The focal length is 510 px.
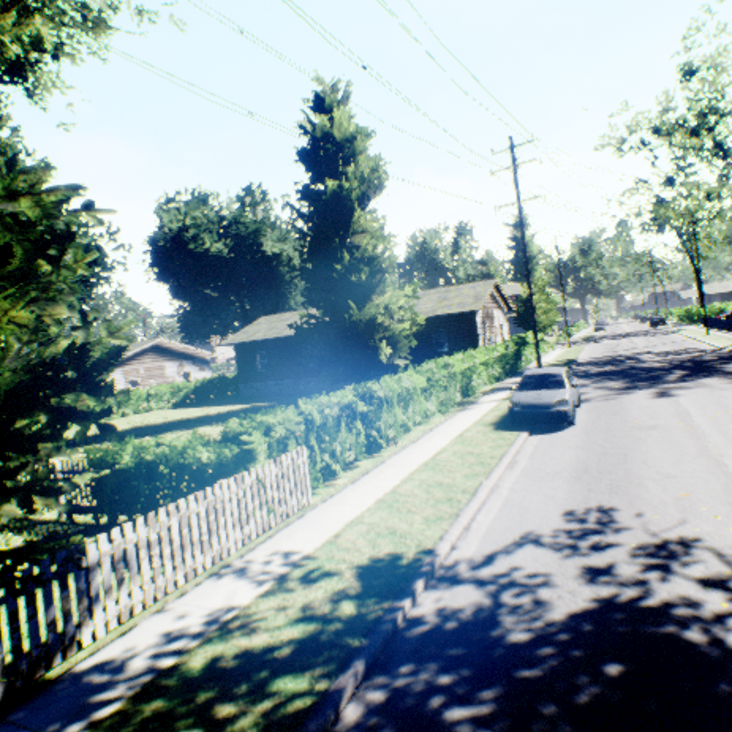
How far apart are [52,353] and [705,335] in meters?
53.3

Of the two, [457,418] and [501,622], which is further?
[457,418]

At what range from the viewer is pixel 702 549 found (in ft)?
23.5

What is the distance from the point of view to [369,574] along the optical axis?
7.37m

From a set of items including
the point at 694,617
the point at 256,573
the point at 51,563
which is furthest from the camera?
the point at 256,573

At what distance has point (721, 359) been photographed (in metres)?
27.8

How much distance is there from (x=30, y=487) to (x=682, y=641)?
6.47 meters

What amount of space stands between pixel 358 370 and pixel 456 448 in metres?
17.4

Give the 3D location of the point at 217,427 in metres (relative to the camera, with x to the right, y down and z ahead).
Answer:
(-7.45, 3.00, 25.42)

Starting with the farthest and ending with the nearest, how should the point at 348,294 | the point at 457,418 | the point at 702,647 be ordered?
the point at 348,294 > the point at 457,418 > the point at 702,647

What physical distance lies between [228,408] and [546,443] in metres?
24.5

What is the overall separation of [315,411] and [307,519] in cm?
281

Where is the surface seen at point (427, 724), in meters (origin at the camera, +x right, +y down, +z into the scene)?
(0.53, 3.12, 4.65)

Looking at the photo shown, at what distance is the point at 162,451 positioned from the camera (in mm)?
10340

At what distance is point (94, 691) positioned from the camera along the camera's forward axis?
5.50 m

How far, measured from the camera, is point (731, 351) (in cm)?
3122

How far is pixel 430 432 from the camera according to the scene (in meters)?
17.1

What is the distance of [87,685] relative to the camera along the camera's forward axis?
5621mm

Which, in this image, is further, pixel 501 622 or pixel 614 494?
pixel 614 494

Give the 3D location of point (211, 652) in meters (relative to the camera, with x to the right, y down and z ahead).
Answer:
(-1.77, 3.22, 5.95)

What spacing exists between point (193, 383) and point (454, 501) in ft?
119

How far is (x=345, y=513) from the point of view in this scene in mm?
10115

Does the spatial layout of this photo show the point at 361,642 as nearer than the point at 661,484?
Yes
